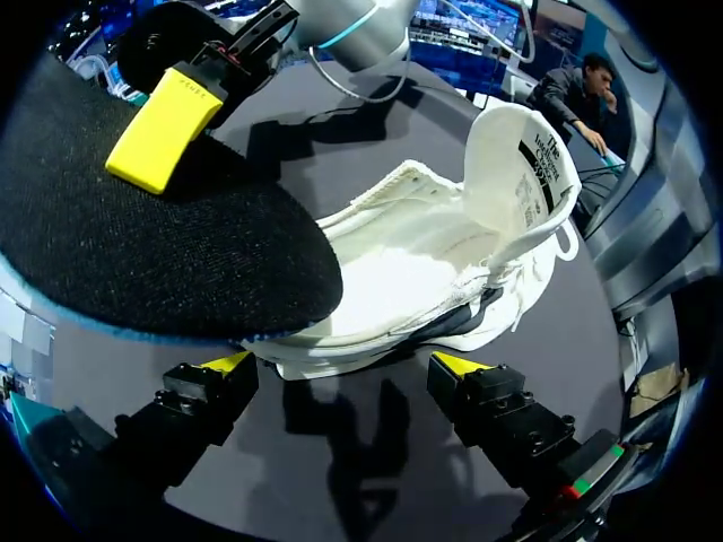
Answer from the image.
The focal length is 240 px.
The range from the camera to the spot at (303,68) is 0.562 m.
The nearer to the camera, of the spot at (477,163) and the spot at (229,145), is the spot at (477,163).
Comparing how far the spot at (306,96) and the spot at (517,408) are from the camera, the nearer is the spot at (517,408).
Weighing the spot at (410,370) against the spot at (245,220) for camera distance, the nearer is the spot at (245,220).
